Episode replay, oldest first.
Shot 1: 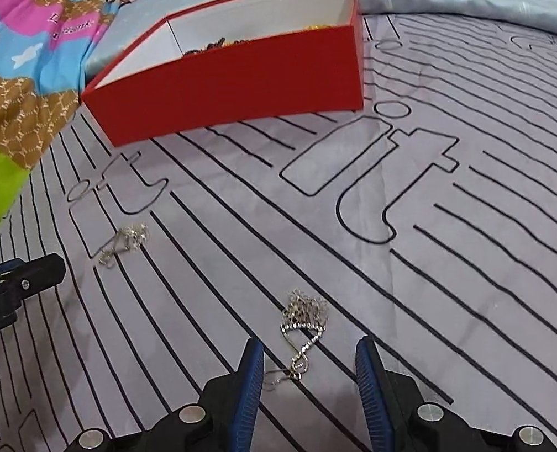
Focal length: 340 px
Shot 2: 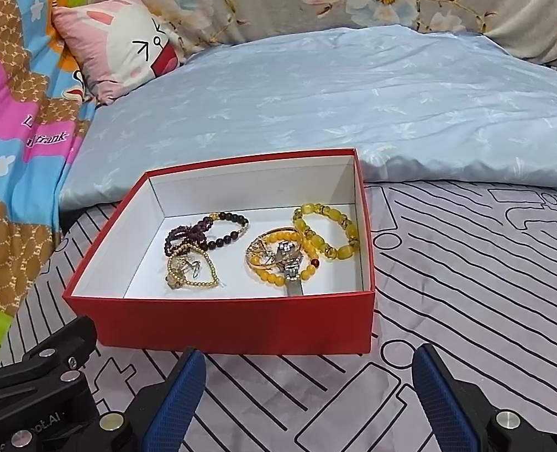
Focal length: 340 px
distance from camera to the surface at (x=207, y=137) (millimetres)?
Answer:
466mm.
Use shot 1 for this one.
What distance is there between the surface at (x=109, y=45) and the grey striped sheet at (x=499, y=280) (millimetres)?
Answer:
595mm.
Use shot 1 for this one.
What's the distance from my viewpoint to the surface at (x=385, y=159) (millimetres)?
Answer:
192mm.
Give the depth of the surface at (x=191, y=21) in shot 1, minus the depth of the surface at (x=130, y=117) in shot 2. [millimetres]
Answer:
-282mm.
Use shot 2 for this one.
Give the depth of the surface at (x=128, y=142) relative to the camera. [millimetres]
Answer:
516mm.
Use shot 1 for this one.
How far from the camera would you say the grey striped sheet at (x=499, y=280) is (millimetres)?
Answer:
131mm.
